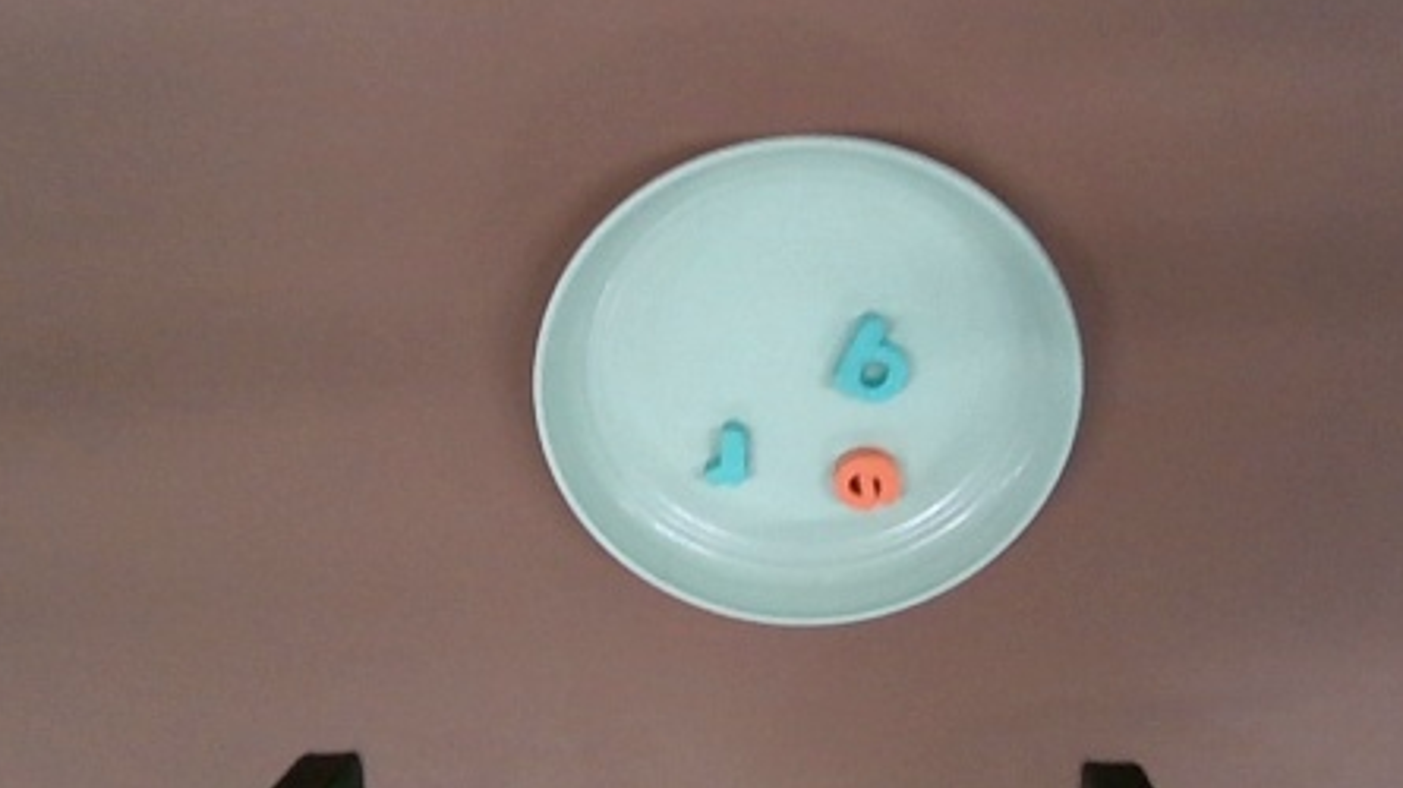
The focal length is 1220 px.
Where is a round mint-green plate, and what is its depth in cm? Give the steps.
Location: (714, 364)
Opposite edges: (534, 379), (1079, 379)
Size in pixels = 1079 − 534 = 545 px
Actual size ≈ 19.6 cm
Depth = focal length × actual size / size in pixels = 1220 × 19.6 / 545 = 43.9 cm
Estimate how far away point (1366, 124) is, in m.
0.424
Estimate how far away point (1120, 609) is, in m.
0.512
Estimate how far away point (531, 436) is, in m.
0.472
